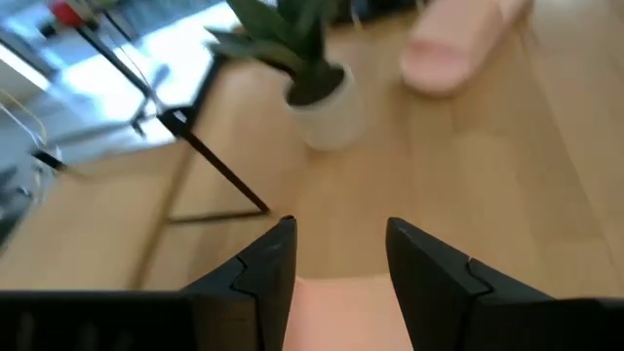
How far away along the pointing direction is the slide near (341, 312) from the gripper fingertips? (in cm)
Only counting the approach direction, the slide near (341, 312) is forward of the fingertip plane by 13.7 cm.
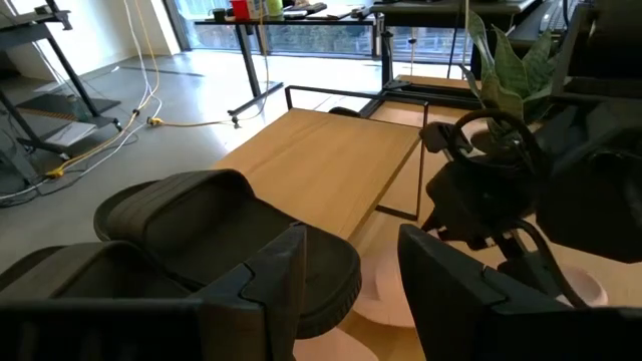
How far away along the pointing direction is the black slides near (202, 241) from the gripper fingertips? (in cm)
Only counting the approach direction, the black slides near (202, 241) is forward of the fingertip plane by 11.2 cm.
